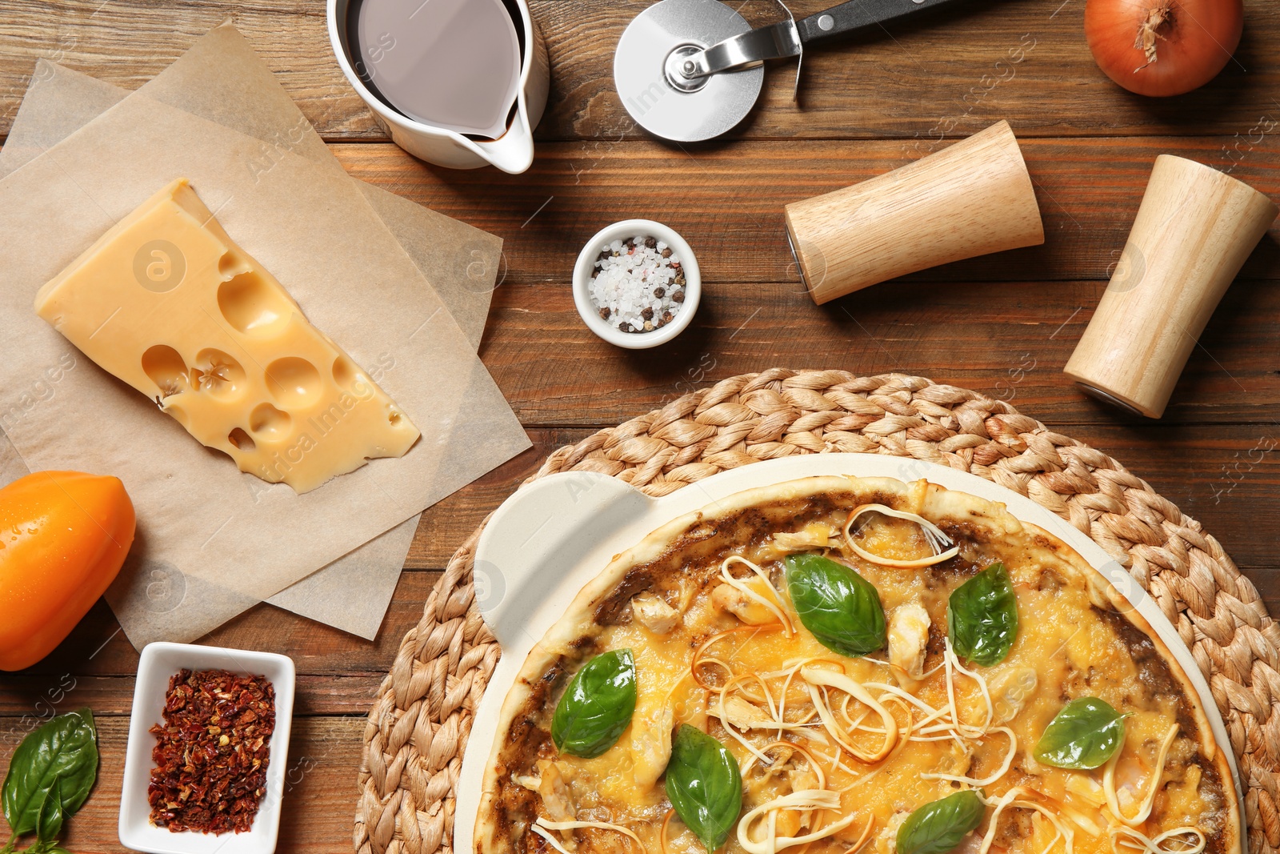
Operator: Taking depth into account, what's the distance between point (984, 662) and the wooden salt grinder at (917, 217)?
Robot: 20.2 cm.
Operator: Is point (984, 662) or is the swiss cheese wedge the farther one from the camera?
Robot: The swiss cheese wedge.
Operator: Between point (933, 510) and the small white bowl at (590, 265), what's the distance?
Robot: 19.3 cm.
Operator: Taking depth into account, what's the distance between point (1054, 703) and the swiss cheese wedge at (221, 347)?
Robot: 40.2 cm.
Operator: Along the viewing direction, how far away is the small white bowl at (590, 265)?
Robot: 50.4 cm.
